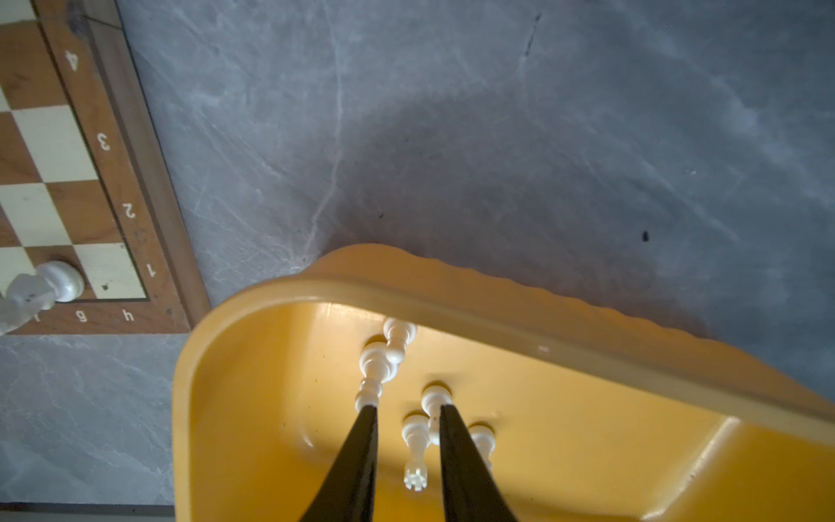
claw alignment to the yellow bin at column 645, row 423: right 12 centimeters; down 5 centimeters
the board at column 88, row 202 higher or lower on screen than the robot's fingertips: higher
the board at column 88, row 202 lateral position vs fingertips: left 13 centimeters
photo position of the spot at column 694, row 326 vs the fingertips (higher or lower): higher
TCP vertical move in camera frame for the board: up
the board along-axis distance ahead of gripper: 6 centimeters
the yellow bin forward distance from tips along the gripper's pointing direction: 3 centimeters
